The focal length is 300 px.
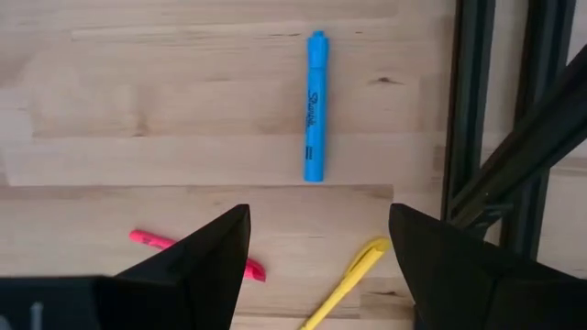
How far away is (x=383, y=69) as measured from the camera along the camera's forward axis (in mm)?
252

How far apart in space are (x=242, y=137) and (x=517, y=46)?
237 millimetres

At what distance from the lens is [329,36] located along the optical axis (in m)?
0.25

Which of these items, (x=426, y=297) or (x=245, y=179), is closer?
(x=426, y=297)

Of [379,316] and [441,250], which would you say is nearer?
[441,250]

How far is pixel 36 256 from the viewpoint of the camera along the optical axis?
0.31m

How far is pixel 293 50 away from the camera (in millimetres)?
255

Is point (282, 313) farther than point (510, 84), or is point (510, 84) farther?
point (282, 313)

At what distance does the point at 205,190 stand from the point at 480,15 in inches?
10.79

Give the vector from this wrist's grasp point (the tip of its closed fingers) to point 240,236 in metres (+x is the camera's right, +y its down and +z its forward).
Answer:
(-0.027, 0.002, -0.018)

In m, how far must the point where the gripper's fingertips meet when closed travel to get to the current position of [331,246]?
0.19

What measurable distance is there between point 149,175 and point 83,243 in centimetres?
10.8

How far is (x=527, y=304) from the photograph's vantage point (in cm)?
5.2

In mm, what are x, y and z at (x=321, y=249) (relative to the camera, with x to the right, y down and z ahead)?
(25, 79, 287)

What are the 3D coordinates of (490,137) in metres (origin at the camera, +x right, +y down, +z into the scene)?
(0.161, -0.025, 0.244)

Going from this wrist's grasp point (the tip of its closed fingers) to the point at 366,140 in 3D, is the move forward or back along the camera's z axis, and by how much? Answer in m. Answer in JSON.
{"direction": "forward", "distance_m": 0.155}

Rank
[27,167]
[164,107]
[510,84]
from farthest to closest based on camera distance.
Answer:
[27,167] > [164,107] > [510,84]

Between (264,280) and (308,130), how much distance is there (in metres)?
0.15

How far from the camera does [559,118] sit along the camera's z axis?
0.14 m

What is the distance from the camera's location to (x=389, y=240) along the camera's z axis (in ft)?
0.92

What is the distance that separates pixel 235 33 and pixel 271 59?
38mm

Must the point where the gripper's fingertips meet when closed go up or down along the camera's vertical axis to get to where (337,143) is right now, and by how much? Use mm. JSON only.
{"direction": "up", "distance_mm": 41}

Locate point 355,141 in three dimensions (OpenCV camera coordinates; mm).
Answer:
(53, -23, 266)

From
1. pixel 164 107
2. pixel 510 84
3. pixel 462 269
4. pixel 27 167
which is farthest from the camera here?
pixel 27 167

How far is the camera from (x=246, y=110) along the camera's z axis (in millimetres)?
267

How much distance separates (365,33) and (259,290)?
26.0 cm

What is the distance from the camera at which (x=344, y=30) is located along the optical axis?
0.815ft
